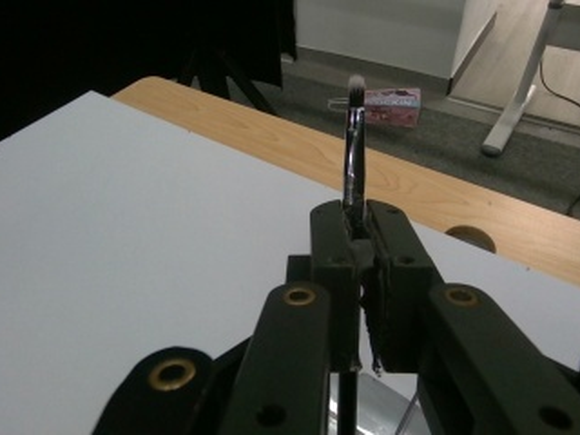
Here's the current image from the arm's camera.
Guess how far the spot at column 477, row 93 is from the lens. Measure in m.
roughly 1.634 m
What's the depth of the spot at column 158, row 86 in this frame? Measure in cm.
roughly 62.4 cm
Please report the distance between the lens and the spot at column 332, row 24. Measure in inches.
roughly 69.5 in
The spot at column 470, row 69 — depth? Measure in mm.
roughly 1761 mm
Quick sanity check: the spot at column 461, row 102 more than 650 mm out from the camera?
yes
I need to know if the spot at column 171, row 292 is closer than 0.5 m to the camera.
yes
